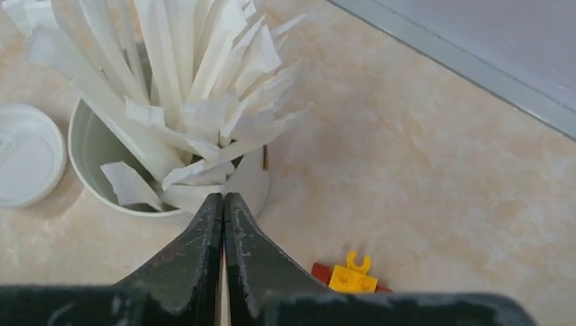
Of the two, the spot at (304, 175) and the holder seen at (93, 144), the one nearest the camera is the holder seen at (93, 144).
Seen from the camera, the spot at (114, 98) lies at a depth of 18.2 centimetres.
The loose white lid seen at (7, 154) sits 36.0 centimetres from the camera.
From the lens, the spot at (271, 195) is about 37.5 centimetres away.
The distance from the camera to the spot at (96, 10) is 16.8 centimetres.
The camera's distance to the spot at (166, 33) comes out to 16.6 centimetres.
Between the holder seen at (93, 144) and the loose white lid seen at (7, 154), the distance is 17.6 centimetres.
